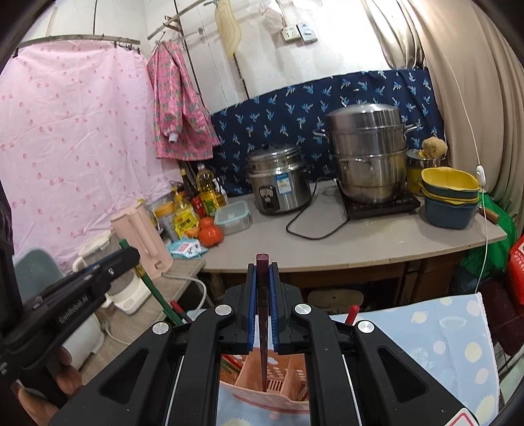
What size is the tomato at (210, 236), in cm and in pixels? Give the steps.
Physical size ≈ 7.5 cm
Edge pixels: (206, 227), (214, 245)
Size in pixels = sqrt((214 - 206)^2 + (245 - 227)^2) = 20 px
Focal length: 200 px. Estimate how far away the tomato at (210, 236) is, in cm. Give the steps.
Distance from the camera = focal length * physical size / size in pixels = 200 * 7.5 / 20 = 75.0 cm
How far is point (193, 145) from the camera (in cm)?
100.5
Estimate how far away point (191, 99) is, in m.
0.838
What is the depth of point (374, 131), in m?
0.494
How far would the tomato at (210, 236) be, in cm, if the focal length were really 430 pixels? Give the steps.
Distance from the camera = focal length * physical size / size in pixels = 430 * 7.5 / 20 = 161.2 cm
